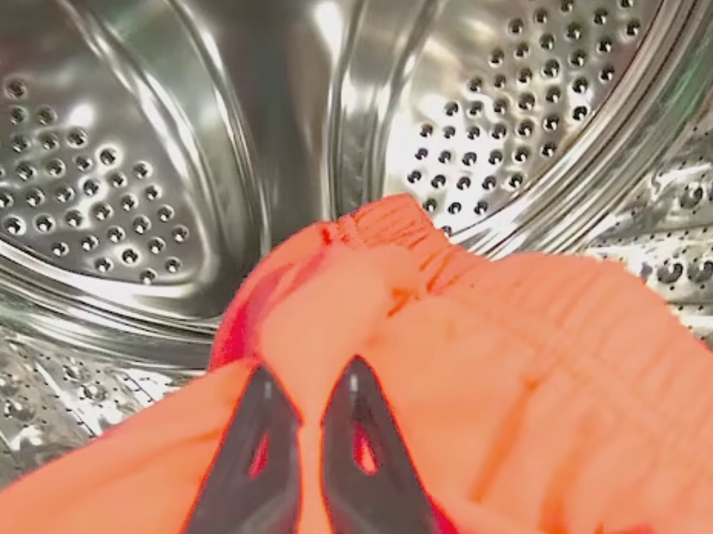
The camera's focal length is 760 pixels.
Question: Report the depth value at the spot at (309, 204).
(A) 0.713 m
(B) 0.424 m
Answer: B

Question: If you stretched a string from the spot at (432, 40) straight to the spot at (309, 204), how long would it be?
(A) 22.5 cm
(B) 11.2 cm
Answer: B

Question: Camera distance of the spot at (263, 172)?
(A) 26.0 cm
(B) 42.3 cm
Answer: B

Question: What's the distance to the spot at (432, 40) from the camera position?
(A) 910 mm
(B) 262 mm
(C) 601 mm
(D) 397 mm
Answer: D

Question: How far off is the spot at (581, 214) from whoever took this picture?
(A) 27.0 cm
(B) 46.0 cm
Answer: B

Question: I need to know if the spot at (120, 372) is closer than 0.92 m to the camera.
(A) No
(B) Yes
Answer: B

